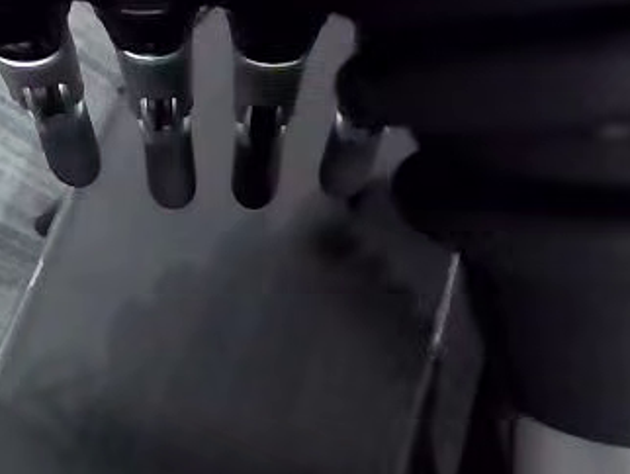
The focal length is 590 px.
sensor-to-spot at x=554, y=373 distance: 75 mm
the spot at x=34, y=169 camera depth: 643 mm
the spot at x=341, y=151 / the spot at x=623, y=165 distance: 92 mm
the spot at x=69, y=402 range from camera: 274 mm
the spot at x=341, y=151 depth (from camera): 147 mm
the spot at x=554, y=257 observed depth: 65 mm
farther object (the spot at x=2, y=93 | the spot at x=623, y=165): The spot at x=2, y=93
